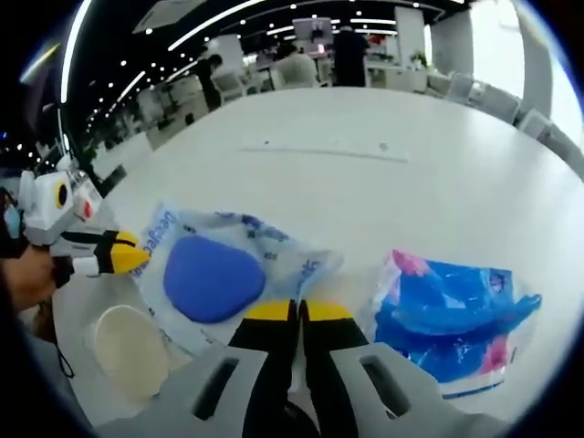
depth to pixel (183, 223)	0.19 m
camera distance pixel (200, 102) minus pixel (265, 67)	0.88 m
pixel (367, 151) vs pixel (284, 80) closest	Pixel (367, 151)
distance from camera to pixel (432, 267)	0.11 m
